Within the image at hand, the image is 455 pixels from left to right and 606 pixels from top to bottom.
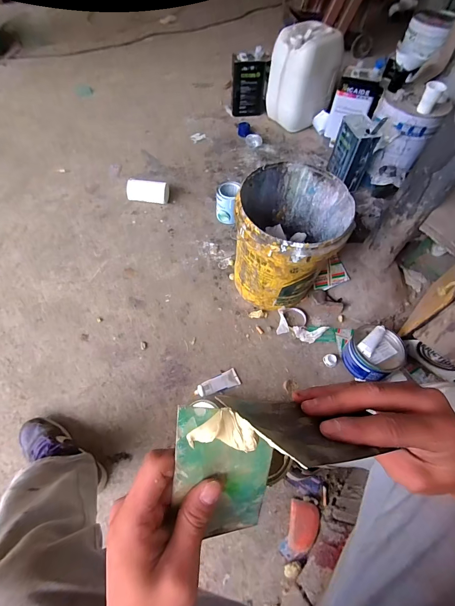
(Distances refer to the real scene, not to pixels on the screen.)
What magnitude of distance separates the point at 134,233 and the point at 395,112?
107.6cm

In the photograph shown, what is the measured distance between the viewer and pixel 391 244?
892 mm

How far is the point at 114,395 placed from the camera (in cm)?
85.7

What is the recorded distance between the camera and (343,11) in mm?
1849

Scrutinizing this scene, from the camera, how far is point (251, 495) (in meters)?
0.23

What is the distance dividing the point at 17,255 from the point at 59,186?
1.358ft

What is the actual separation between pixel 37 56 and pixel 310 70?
6.017 ft

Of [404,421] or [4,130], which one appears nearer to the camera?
[404,421]

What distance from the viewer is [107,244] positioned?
1134 mm

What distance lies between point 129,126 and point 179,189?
0.56 meters

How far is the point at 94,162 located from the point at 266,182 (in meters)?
0.98

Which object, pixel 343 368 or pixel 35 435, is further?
pixel 343 368

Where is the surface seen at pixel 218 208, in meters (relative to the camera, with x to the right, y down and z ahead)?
(-0.035, -0.380, 1.188)

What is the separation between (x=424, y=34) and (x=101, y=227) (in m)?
1.90

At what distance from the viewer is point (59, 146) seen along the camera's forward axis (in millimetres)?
1477

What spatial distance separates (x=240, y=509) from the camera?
232 mm

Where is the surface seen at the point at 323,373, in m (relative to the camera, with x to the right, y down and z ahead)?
(0.295, 0.217, 0.908)

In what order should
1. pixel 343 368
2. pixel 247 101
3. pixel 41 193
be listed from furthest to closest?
pixel 247 101
pixel 41 193
pixel 343 368

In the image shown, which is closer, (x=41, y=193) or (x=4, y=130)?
(x=41, y=193)

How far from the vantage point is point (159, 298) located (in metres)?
1.02

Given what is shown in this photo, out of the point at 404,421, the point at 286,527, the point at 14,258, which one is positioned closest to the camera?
the point at 404,421

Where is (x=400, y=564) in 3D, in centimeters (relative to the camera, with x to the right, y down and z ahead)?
(21.5, 32.6, 36.6)

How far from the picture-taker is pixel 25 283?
1040 mm
